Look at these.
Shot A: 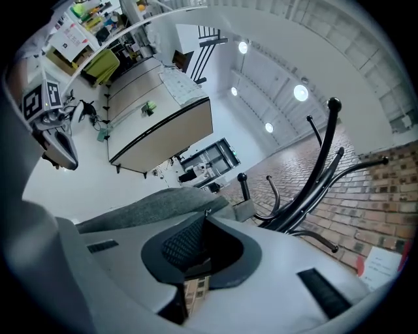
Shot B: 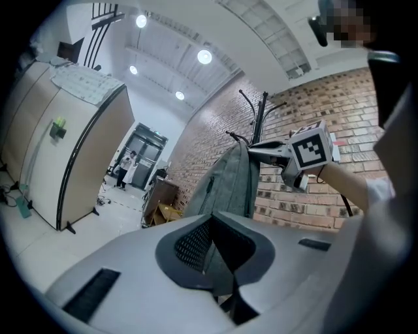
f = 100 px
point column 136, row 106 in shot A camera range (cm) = 130
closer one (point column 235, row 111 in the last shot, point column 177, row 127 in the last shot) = point column 235, row 111 in the last shot
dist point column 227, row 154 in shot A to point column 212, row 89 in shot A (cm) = 372
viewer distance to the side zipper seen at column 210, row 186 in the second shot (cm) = 23
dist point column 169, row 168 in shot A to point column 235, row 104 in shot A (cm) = 523
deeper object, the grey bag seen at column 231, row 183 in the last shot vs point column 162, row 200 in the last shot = point column 162, row 200 in the last shot
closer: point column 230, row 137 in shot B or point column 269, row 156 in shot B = point column 269, row 156 in shot B
